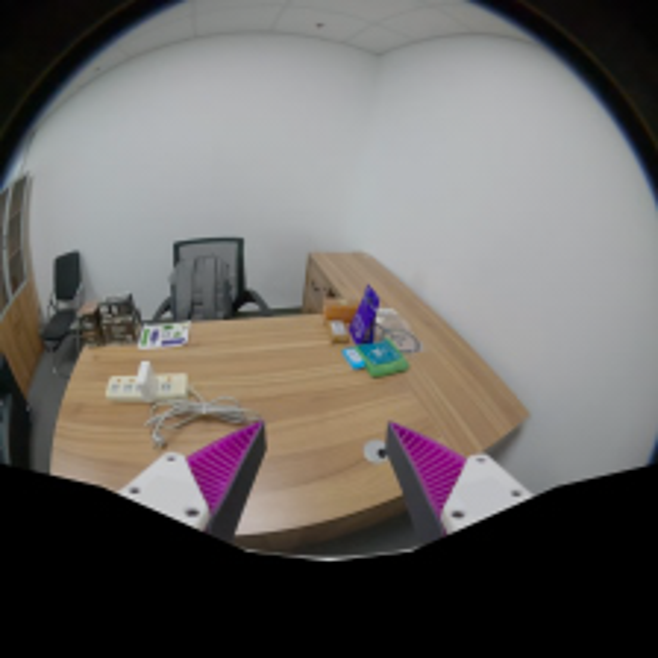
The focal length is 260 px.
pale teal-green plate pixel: not found
pixel of the black office chair: <242, 268>
